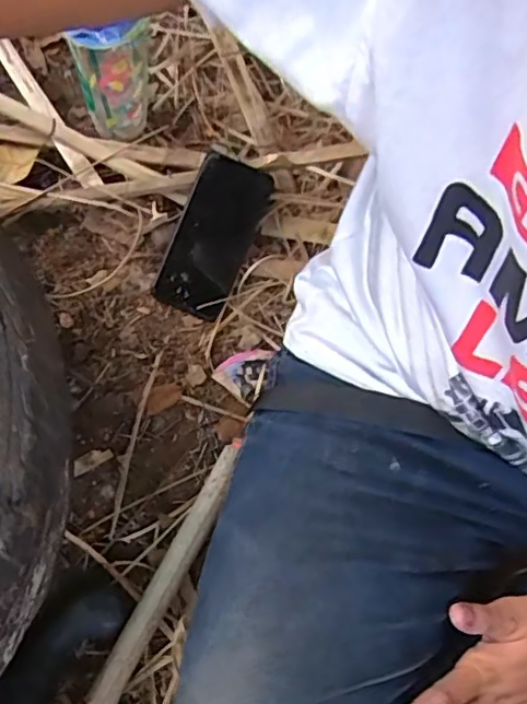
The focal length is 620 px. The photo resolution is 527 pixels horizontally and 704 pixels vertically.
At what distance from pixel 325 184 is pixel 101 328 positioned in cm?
30.3

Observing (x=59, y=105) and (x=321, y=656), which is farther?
(x=59, y=105)

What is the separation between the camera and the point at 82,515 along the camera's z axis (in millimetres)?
544

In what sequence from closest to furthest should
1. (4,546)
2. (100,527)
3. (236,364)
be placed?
(4,546) < (100,527) < (236,364)

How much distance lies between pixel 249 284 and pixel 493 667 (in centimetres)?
42.2

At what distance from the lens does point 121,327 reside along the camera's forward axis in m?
0.635

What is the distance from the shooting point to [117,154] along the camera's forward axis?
0.678m

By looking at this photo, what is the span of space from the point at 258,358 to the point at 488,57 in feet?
1.372

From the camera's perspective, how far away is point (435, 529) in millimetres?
449

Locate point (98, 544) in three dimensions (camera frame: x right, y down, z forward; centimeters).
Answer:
(-15.2, 17.9, 54.0)

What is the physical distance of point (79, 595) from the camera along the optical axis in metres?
0.514

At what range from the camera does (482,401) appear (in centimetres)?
38.1

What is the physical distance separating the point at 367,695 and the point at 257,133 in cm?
58.0

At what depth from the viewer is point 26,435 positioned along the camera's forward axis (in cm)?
37.8

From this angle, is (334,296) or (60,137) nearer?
(334,296)

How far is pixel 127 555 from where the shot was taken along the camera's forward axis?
21.28 inches

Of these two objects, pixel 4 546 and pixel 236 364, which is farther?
pixel 236 364

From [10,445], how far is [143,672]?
0.265 meters

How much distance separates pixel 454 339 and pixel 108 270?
40.2cm

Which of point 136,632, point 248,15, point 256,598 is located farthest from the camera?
point 136,632

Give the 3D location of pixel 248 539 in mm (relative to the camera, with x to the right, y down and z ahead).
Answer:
(-12, 135, 431)

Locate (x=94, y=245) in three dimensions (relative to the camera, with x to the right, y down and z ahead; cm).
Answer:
(-18.3, -11.0, 66.5)

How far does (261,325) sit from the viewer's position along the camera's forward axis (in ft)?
2.168
